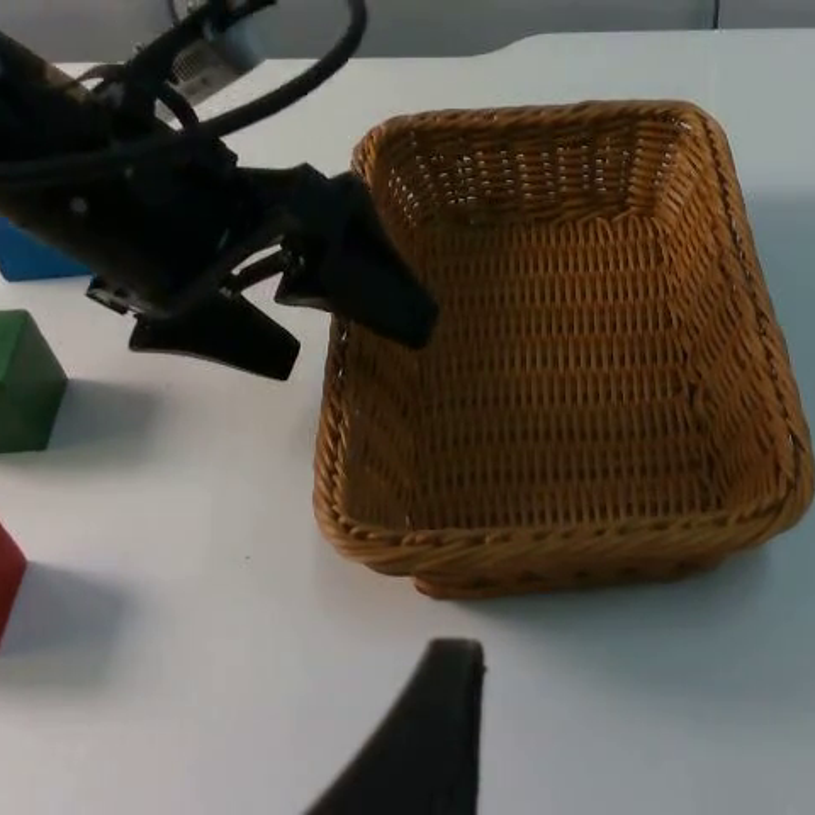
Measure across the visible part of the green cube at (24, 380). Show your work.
Real size: about 6.8 cm
Opposite edges: (24, 311), (24, 450)
Apparent size = 450 - 311 = 139 px
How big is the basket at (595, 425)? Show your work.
Real size: about 19.8 cm
Opposite edges: (328, 362), (780, 335)
Apparent size = sqrt((780 - 328)^2 + (362 - 335)^2) = 453 px
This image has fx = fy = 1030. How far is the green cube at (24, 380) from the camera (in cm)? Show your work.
Distance = focal length * real size / apparent size = 1030 * 6.8 / 139 = 50.4 cm
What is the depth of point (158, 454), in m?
0.512
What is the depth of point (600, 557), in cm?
39.9
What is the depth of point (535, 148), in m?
0.578
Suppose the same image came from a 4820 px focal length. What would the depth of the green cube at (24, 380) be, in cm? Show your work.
Distance = focal length * real size / apparent size = 4820 * 6.8 / 139 = 235.8 cm
